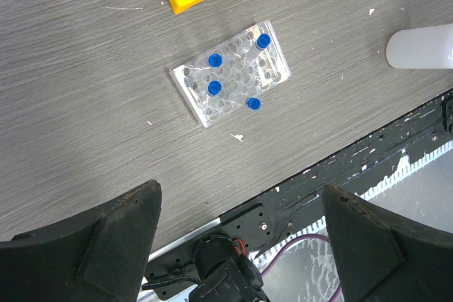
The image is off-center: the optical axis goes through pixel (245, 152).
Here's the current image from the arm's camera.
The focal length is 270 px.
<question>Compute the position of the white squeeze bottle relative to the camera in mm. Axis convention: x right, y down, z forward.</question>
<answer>(262, -142, 364)</answer>
